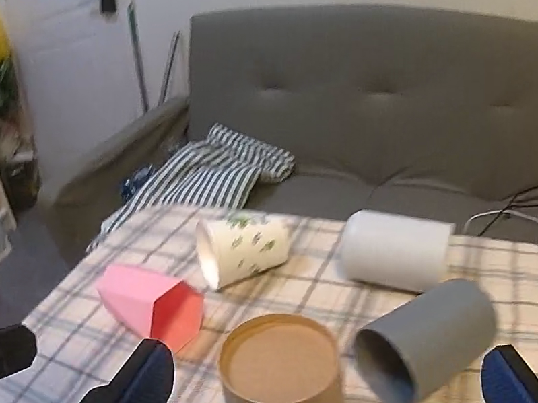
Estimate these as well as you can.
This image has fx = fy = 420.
Using a depth slice that isolates whichever of the brown paper cup @ (279, 366) and the leaf-print cup @ (237, 247) is nearer, would the slice contain the leaf-print cup @ (237, 247)?
No
Starting at the grey cylindrical cup @ (424, 342) in the picture, which horizontal direction leads away from the leaf-print cup @ (237, 247), right or left?
Right
Gust hitting the grey cylindrical cup @ (424, 342) on its centre-facing side: would it move left or right in the photo?
Right
Cropping slivers off the image's lower edge, which object is lost sooner, the leaf-print cup @ (237, 247) or the grey cylindrical cup @ (424, 342)?
The grey cylindrical cup
